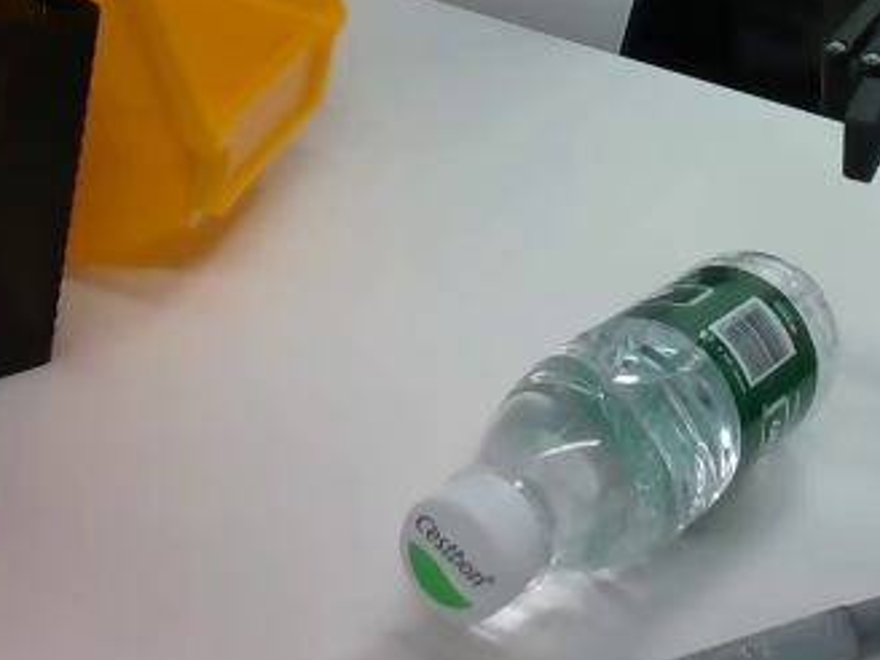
1. Does hugging the left side of the frame give more or less clearance from the bottle seen at 621,441 than hugging the right side?
A: less
B: more
B
2. Which way, right or left, should the bottle seen at 621,441 be pushed, as seen from the camera, to bring it to the middle of the picture?
A: left
B: right
A
